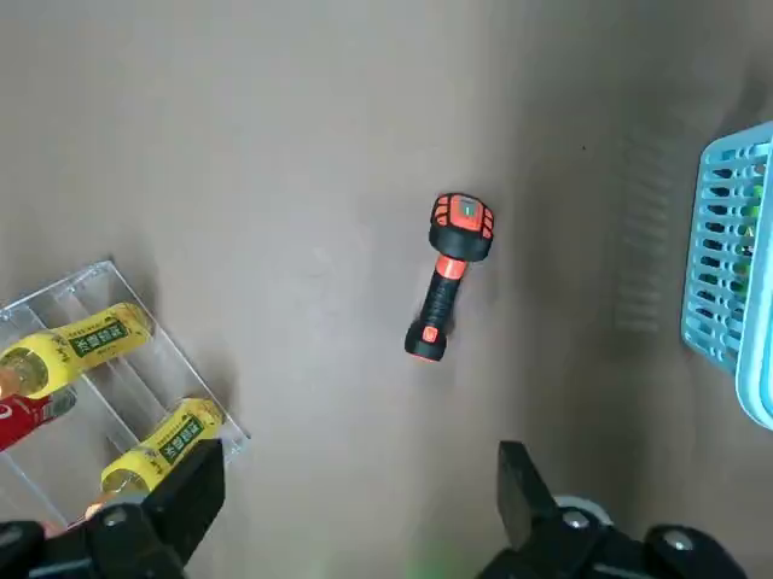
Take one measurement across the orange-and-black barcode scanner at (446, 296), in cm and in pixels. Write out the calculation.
Real size ≈ 19.7 cm
Edge pixels: (433, 359), (468, 195)
Size in pixels = √((468 − 433)² + (359 − 195)²) = 168 px
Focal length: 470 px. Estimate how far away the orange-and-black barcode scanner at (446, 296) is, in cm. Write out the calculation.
Distance = focal length × real size ÷ size in pixels = 470 × 19.7 ÷ 168 = 55.1 cm
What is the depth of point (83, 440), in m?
0.671
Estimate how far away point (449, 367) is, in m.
0.621
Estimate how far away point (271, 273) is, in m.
0.608
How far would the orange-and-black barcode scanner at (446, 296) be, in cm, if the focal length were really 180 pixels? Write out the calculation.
Distance = focal length × real size ÷ size in pixels = 180 × 19.7 ÷ 168 = 21.1 cm
